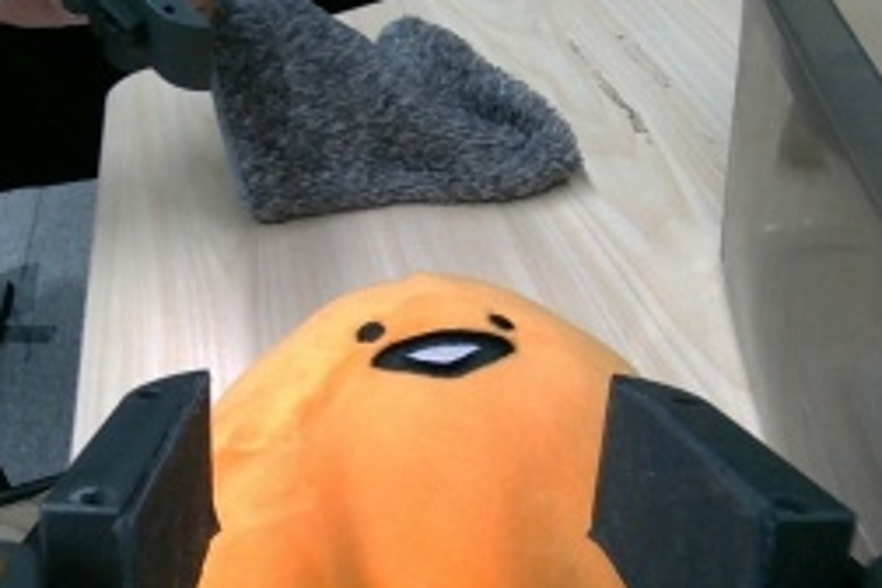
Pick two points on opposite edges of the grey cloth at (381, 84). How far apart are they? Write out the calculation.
Actual size ≈ 12.7 cm
Endpoints: (215, 100), (504, 73)
Size in pixels = √((504 − 215)² + (100 − 73)²) = 290 px
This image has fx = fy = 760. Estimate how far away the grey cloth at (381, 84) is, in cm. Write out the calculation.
Distance from the camera = focal length × actual size ÷ size in pixels = 760 × 12.7 ÷ 290 = 33.3 cm
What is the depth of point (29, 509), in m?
0.377
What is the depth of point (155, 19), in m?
0.199
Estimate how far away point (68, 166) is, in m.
1.373
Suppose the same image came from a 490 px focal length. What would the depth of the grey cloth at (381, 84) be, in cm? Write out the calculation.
Distance from the camera = focal length × actual size ÷ size in pixels = 490 × 12.7 ÷ 290 = 21.5 cm
